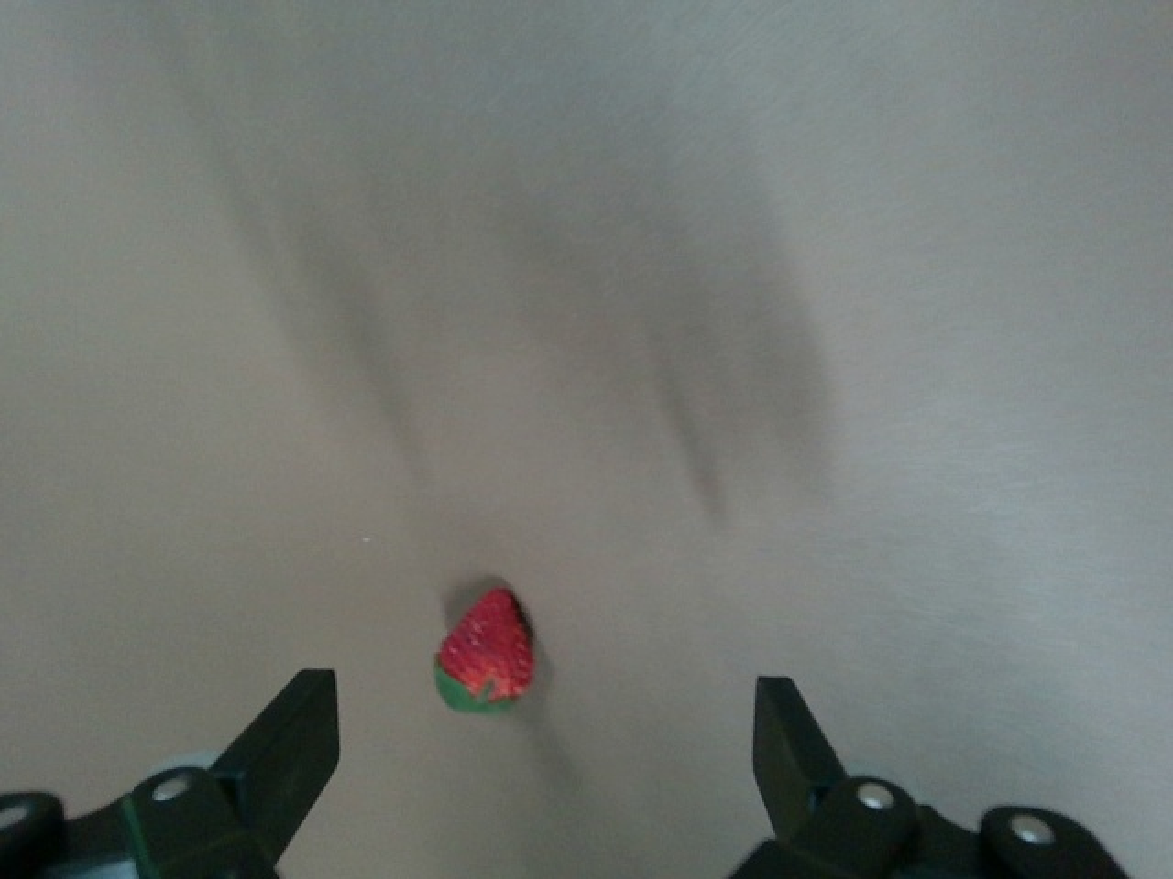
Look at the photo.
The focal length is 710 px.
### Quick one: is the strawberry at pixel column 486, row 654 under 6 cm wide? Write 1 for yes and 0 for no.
1

